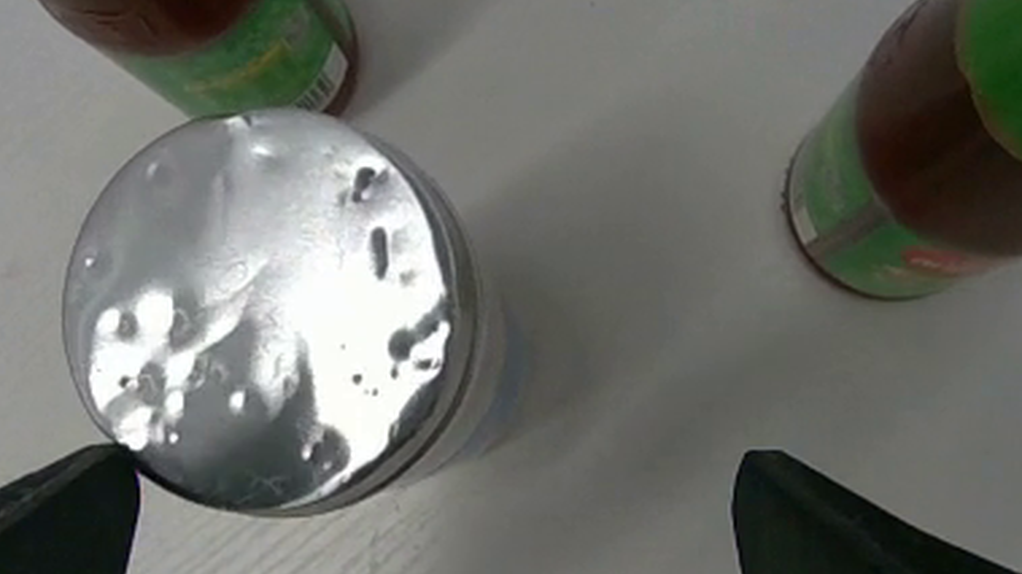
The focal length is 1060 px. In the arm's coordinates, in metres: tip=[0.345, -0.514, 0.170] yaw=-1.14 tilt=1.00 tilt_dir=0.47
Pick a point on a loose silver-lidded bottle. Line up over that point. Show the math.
Loose silver-lidded bottle: at (273, 313)
Spot straight below the gripper: (437, 468)
Error right in the picture: about -0.021 m
Error up in the picture: about 0.021 m
Picture right, in the arm's axes = (cos(yaw), sin(yaw)) = (cos(-1.14), sin(-1.14)) = (0.418, -0.909)
Picture up, in the arm's axes = (-sin(yaw), cos(yaw)) = (0.909, 0.418)
Move = error right * picture right + error up * picture up = -0.021 * (0.418, -0.909) + 0.021 * (0.909, 0.418) = (0.010, 0.028) m
New position = tip + move = (0.345, -0.514) + (0.010, 0.028) = (0.355, -0.486) m
Distance to move = sqrt(0.010^2 + 0.028^2) = 0.030 m
Lined up before the move (within 0.02 m)? 0.030 >= 0.02, so no
